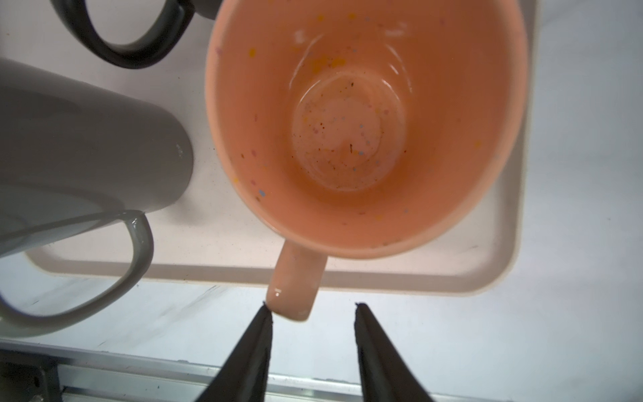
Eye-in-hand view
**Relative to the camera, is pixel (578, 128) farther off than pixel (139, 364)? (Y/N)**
N

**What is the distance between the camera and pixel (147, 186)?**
137 millimetres

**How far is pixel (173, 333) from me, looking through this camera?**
197 millimetres

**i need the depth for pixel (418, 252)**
158 millimetres

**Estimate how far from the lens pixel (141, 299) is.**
197 millimetres

